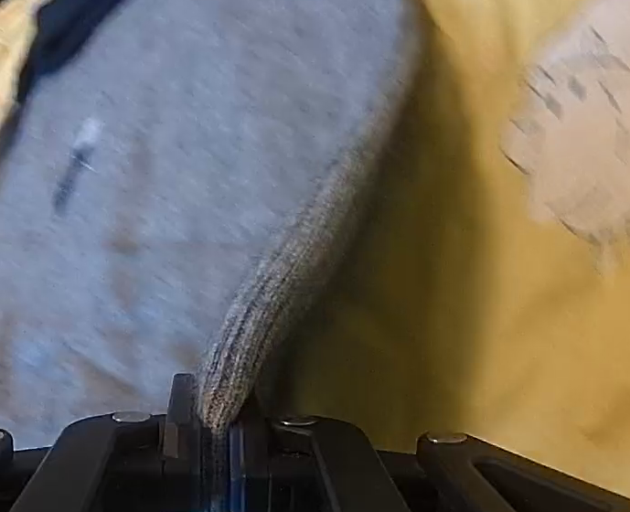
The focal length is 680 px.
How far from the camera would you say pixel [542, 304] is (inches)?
Roughly 5.4 in
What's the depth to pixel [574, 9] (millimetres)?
Roughly 157 mm
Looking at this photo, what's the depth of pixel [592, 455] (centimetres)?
Roughly 11.6 cm
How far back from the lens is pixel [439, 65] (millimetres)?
Roughly 189 mm
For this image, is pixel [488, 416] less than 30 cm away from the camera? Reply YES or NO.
YES
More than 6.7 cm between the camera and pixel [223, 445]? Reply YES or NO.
YES
